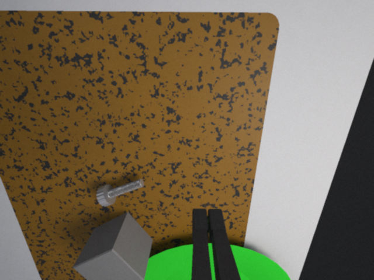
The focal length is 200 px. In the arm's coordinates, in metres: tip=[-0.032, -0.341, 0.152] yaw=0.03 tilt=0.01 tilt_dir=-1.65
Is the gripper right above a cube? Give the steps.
Cube: at (115, 251)
Spot straight below the gripper: (198, 138)
Error right in the image: about -0.086 m
Error up in the image: about -0.107 m
Image right, in the arm's axes = (cos(yaw), sin(yaw)) = (cos(0.03), sin(0.03)) = (1.000, 0.030)
Image up, in the arm's axes = (-sin(yaw), cos(yaw)) = (-0.030, 1.000)
Move = error right * image right + error up * image up = -0.086 * (1.000, 0.030) + (-0.107) * (-0.030, 1.000) = (-0.083, -0.110) m
New position = tip + move = (-0.032, -0.341) + (-0.083, -0.110) = (-0.115, -0.451) m
Distance to move = sqrt((-0.083)^2 + (-0.110)^2) = 0.138 m
Lined up (within 0.02 m)? 0.138 >= 0.02, so no
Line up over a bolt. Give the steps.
Bolt: at (109, 193)
Spot straight below the gripper: (198, 138)
Error right in the image: about -0.102 m
Error up in the image: about -0.064 m
Image right, in the arm's axes = (cos(yaw), sin(yaw)) = (cos(0.03), sin(0.03)) = (1.000, 0.030)
Image up, in the arm's axes = (-sin(yaw), cos(yaw)) = (-0.030, 1.000)
Move = error right * image right + error up * image up = -0.102 * (1.000, 0.030) + (-0.064) * (-0.030, 1.000) = (-0.100, -0.067) m
New position = tip + move = (-0.032, -0.341) + (-0.100, -0.067) = (-0.132, -0.408) m
Distance to move = sqrt((-0.100)^2 + (-0.067)^2) = 0.120 m
Lined up already (within 0.02 m)? 0.120 >= 0.02, so no
